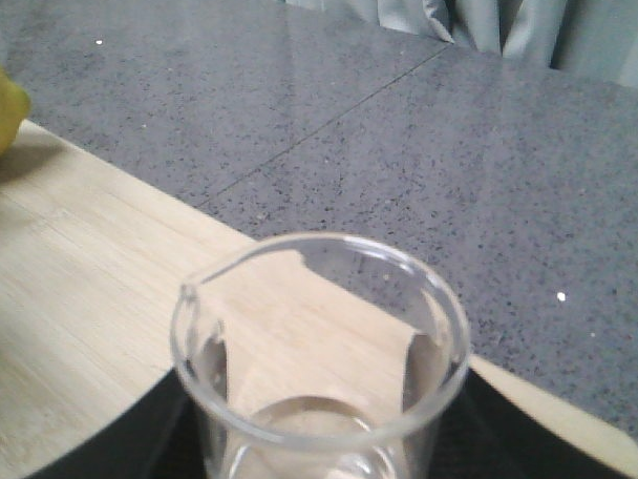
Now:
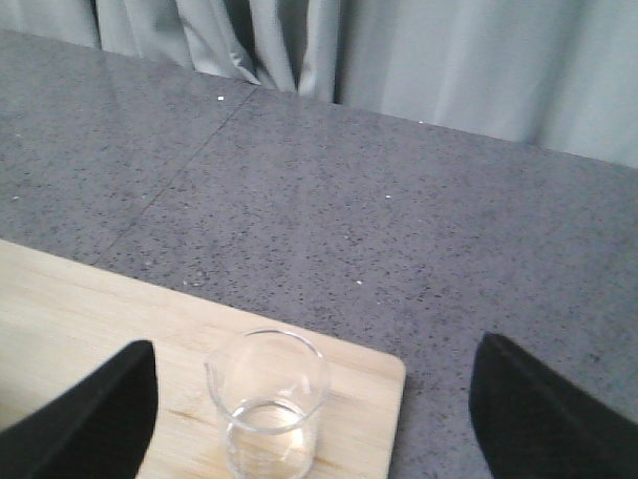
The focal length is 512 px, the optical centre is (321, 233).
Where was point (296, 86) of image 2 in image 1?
[501, 46]
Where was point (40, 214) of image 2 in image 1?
[161, 146]
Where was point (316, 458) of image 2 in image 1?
out of view
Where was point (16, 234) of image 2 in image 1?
[127, 162]
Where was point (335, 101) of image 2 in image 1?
[552, 66]
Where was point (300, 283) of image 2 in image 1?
[462, 279]
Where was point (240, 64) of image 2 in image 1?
[434, 15]
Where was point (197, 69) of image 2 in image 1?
[382, 25]
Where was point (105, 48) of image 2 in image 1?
[288, 1]
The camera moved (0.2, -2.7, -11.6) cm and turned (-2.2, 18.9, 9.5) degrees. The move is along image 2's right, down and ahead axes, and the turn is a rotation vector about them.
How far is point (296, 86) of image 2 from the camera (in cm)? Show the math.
Match in image 1: (501, 46)
Lens distortion: small
Without the rotation = (501, 46) rotated by (2.2, -18.9, -9.5) degrees = (294, 20)
Shift in y = 20 − 86 = -66 px
Pixels from centre = 20 − 233 = -213 px
Depth = (focal length × move down − pixels from centre × move ahead) / shift = (512 × (-2.7) − (-213) × (-11.6)) / (-66) = (-1382.4 − 2470.8) / (-66) = -3853.2 / (-66) = 58.4 cm
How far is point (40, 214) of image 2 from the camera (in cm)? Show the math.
Match in image 1: (161, 146)
Lens distortion: small
Without the rotation = (161, 146) rotated by (2.2, -18.9, -9.5) degrees = (-74, 156)
Shift in x = -74 − 40 = -114 px
Pixels from centre = -74 − 321 = -395 px
Depth = (focal length × move right − pixels from centre × move ahead) / shift = (512 × 0.2 − (-395) × (-11.6)) / (-114) = (102.4 − 4582) / (-114) = -4479.6 / (-114) = 39.3 cm
